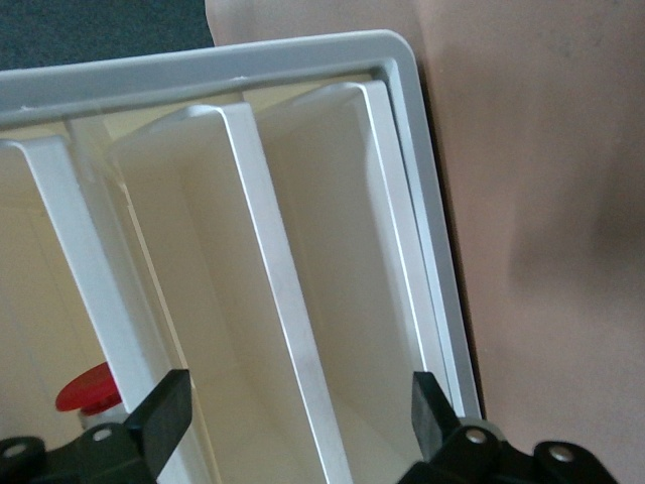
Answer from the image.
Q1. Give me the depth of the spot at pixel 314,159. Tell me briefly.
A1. In this image, the depth of the spot at pixel 314,159 is roughly 26 cm.

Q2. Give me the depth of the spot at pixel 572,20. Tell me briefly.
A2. In this image, the depth of the spot at pixel 572,20 is roughly 12 cm.

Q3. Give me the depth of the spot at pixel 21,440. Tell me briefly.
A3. In this image, the depth of the spot at pixel 21,440 is roughly 10 cm.

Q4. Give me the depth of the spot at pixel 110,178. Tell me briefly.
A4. In this image, the depth of the spot at pixel 110,178 is roughly 18 cm.

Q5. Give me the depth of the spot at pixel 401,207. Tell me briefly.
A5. In this image, the depth of the spot at pixel 401,207 is roughly 19 cm.

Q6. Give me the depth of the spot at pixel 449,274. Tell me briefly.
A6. In this image, the depth of the spot at pixel 449,274 is roughly 20 cm.

